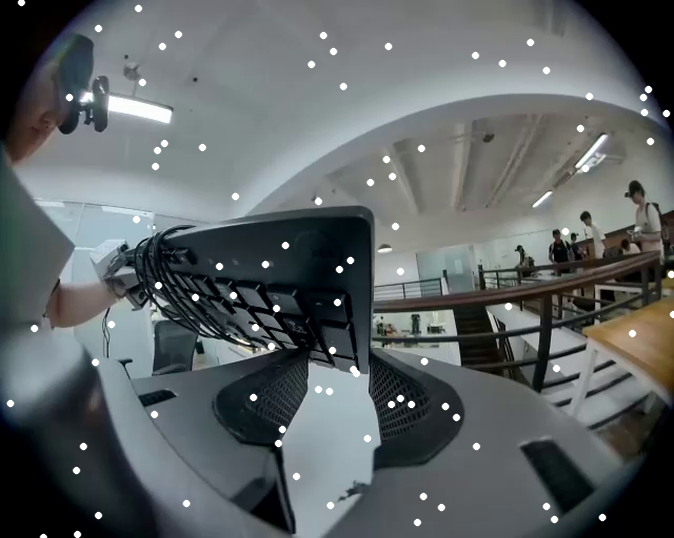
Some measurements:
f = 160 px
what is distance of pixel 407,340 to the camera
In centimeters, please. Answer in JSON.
{"estimate_cm": 79}

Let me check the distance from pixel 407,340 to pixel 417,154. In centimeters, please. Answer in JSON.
{"estimate_cm": 353}

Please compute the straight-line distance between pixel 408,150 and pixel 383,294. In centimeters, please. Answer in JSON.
{"estimate_cm": 515}

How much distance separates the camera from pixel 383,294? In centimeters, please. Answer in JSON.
{"estimate_cm": 638}

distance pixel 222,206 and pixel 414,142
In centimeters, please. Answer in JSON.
{"estimate_cm": 353}

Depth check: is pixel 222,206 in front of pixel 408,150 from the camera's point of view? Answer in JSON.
{"estimate": true}

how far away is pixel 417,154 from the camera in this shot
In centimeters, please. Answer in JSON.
{"estimate_cm": 262}

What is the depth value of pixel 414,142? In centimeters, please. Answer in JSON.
{"estimate_cm": 230}

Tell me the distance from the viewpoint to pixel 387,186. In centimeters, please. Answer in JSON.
{"estimate_cm": 371}

